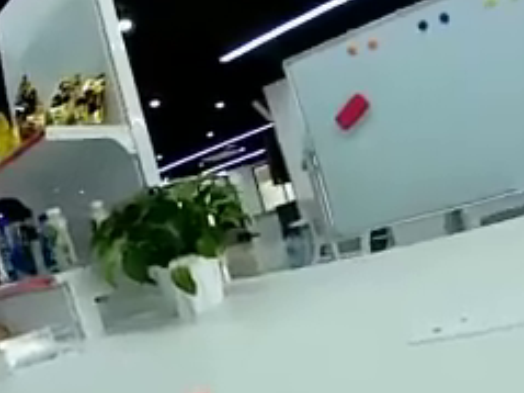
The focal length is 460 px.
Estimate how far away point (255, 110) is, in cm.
560.0
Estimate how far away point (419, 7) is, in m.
1.13
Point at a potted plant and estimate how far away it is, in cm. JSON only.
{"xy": [167, 236], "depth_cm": 95.1}
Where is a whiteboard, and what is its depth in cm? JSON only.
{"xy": [485, 108], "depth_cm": 105.9}
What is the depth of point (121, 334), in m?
0.99
